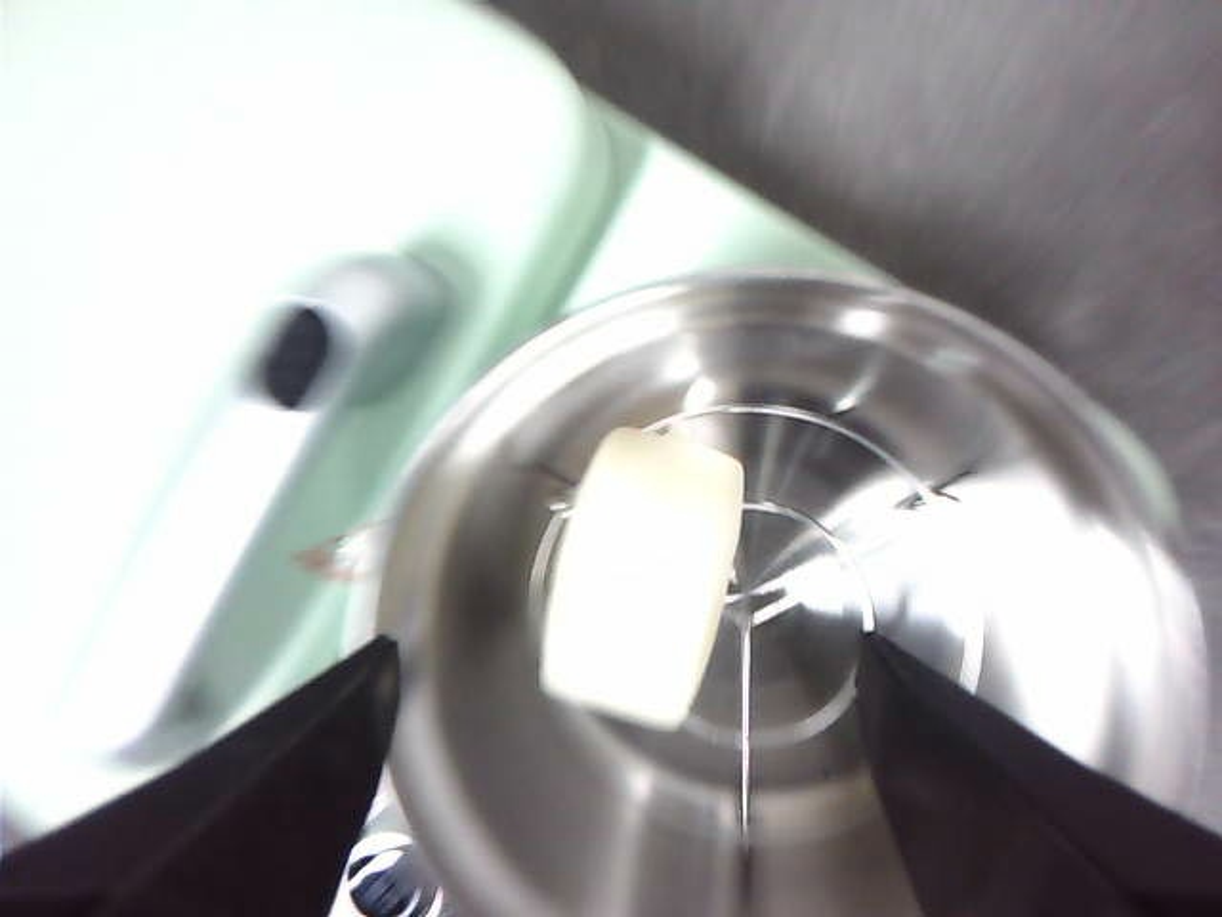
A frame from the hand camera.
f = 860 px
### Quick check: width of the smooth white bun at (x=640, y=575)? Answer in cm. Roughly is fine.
About 4cm, judging by the image.

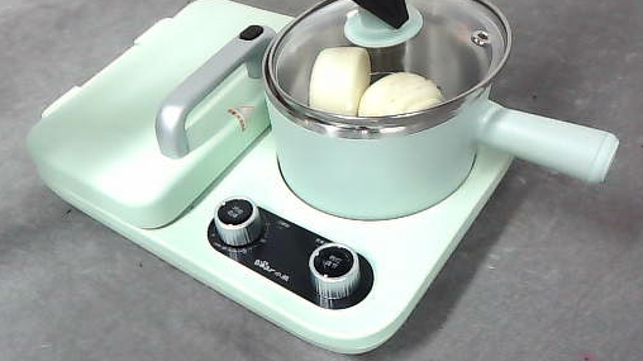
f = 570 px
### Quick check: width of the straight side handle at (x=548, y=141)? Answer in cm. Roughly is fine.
About 3cm, judging by the image.

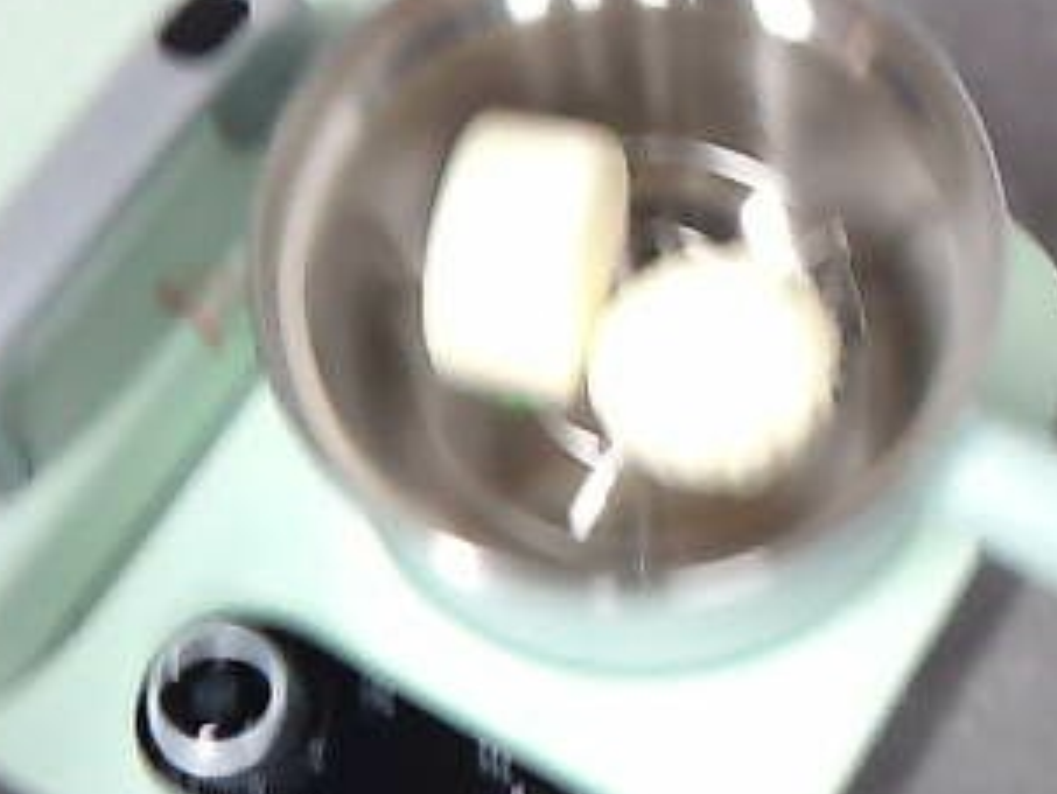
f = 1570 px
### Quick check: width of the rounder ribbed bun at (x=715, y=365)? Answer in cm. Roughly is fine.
About 5cm, judging by the image.

